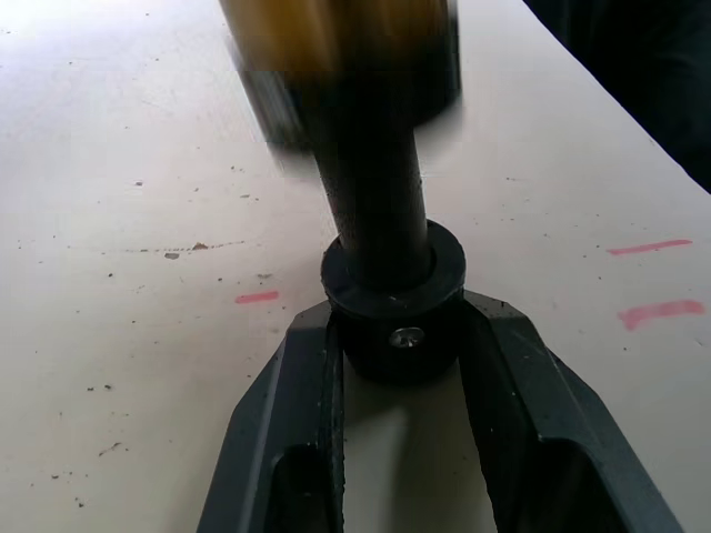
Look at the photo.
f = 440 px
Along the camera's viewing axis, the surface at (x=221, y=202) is 13.5 centimeters out.
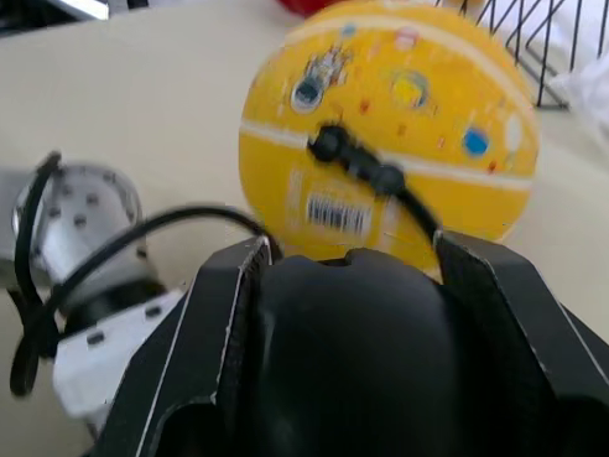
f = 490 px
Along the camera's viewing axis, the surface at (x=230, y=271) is 7.6 centimeters out.
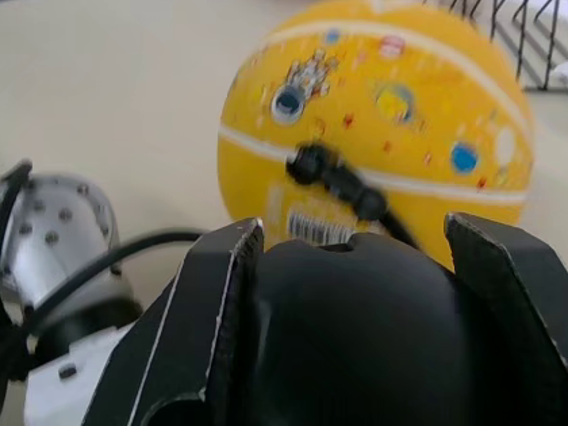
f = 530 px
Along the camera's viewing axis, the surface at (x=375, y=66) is 24.1 centimeters out.
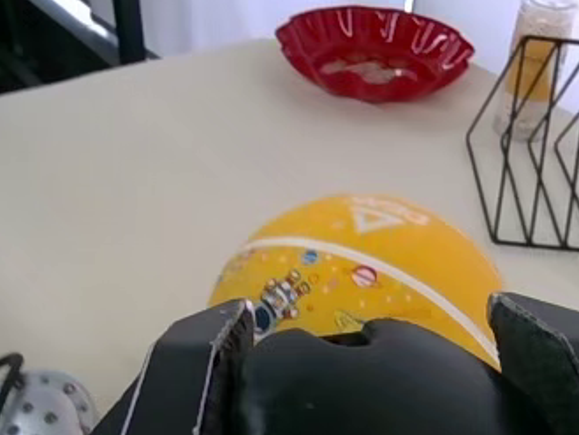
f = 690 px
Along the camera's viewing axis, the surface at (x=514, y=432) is 7.2 centimeters out.
